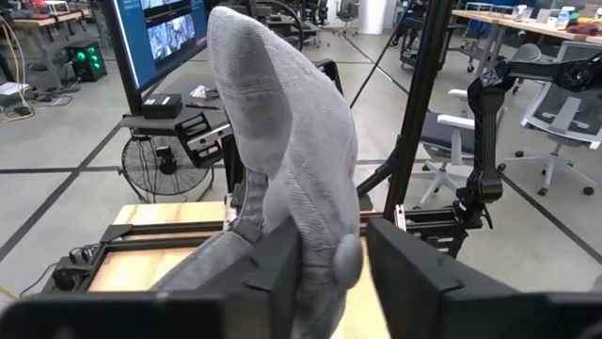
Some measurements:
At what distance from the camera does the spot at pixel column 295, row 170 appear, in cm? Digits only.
10.0
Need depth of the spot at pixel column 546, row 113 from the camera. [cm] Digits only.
234.4
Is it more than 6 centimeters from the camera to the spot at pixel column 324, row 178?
yes
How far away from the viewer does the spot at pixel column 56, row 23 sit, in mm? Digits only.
3683
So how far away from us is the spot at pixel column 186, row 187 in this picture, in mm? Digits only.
2118
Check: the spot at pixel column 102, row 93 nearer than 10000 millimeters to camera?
yes
